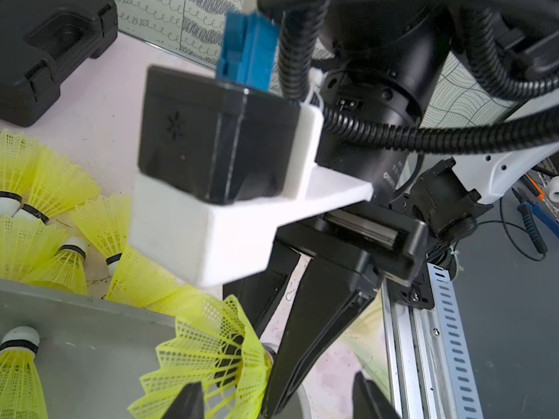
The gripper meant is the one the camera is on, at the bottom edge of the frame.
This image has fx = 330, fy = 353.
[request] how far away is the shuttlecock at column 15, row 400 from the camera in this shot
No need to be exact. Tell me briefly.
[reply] 23 cm or so.
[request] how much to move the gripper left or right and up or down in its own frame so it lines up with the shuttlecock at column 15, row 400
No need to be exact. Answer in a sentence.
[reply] The gripper should go 18 cm to the left and 12 cm down.
